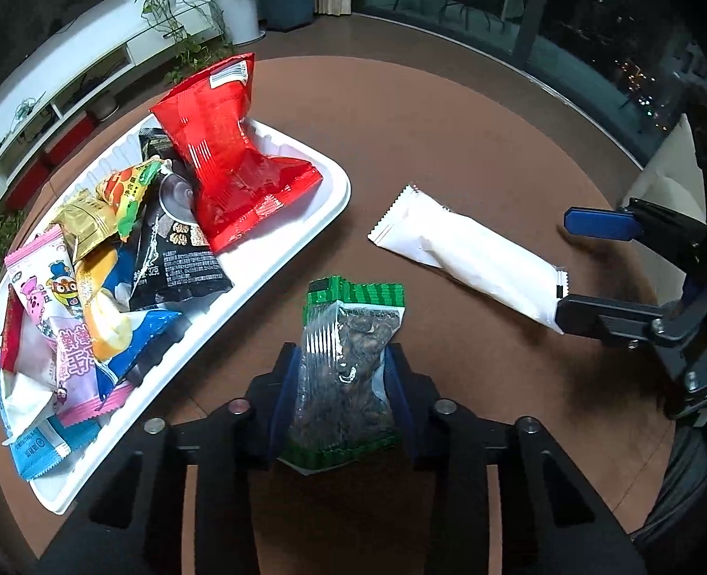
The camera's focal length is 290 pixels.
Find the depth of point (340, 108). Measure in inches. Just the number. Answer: 7.8
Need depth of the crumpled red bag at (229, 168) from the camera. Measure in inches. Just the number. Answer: 5.2
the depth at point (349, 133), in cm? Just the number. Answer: 18.5
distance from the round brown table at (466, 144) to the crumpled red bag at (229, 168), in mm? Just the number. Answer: 167
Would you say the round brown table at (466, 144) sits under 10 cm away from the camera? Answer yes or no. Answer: No
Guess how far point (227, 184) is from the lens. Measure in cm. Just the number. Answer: 13.3
